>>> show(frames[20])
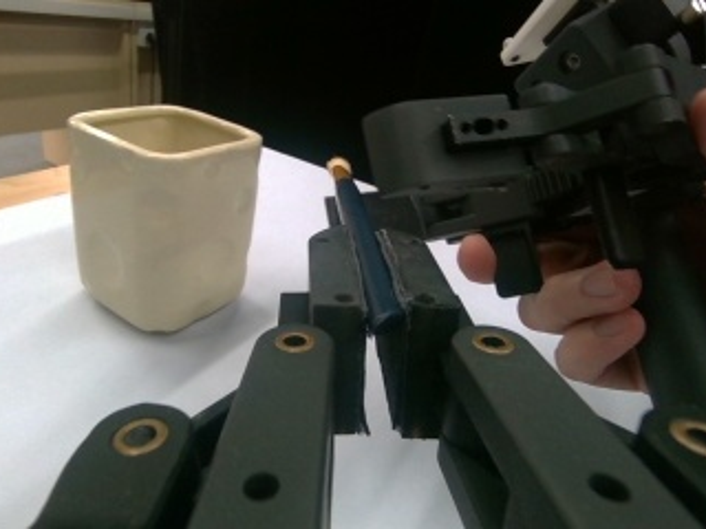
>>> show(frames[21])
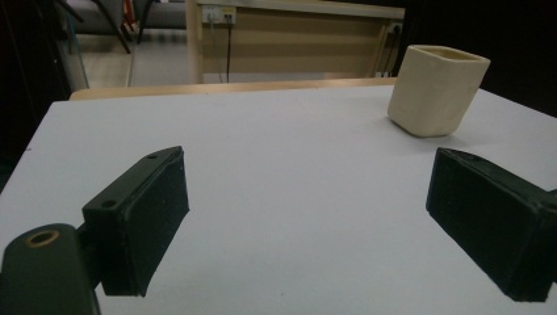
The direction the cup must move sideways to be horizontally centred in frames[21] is left.
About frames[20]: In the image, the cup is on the left.
